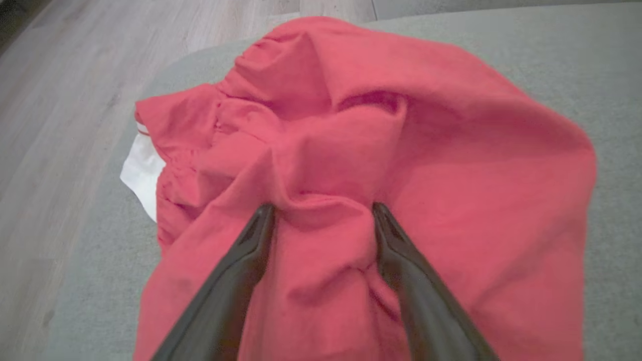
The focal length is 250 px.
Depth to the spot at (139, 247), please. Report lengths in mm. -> Maybe 175 millimetres.
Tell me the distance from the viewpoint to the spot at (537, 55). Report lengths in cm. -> About 20.9 centimetres.
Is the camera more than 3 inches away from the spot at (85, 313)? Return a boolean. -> true
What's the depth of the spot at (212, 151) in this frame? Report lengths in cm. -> Approximately 11.9 centimetres.
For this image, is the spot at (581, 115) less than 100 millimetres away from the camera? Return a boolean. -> false
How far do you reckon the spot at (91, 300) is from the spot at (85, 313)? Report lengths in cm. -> I'd say 0.9 centimetres.
